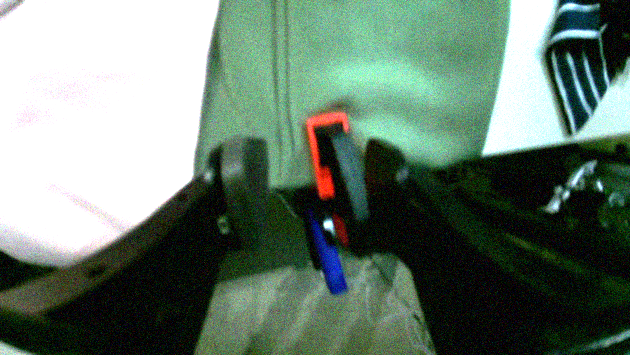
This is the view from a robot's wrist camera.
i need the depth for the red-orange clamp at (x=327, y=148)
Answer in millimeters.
That's 172 mm.
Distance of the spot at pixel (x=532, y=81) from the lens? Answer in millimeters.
Somewhere near 243 mm.
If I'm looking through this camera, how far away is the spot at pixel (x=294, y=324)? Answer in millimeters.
Its depth is about 1042 mm.
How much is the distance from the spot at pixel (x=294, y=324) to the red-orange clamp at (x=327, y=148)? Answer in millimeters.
It comes to 1051 mm.
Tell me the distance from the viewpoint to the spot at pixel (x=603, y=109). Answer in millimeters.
Roughly 284 mm.
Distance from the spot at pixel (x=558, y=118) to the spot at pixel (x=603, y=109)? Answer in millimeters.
Best guess: 75 mm.
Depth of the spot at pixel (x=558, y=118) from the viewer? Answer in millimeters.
Somewhere near 262 mm.
